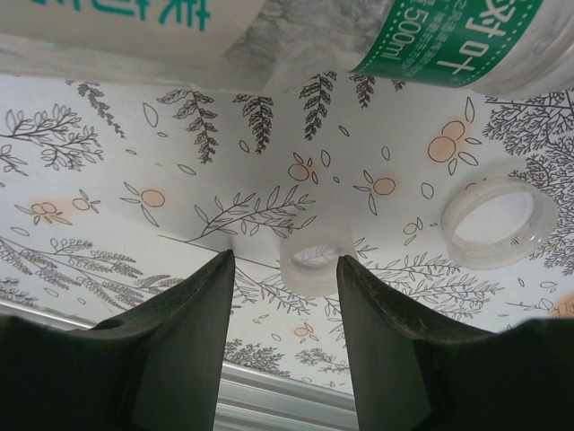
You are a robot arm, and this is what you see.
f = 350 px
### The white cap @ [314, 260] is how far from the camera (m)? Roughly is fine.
0.15 m, roughly.

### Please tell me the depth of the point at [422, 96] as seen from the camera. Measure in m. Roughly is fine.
It's about 0.12 m away.

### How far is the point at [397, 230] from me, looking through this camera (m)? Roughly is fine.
0.15 m.

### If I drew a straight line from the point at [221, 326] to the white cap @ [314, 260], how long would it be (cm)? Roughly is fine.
It's about 5 cm.

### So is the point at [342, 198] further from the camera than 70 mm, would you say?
Yes

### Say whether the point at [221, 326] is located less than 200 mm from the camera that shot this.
Yes

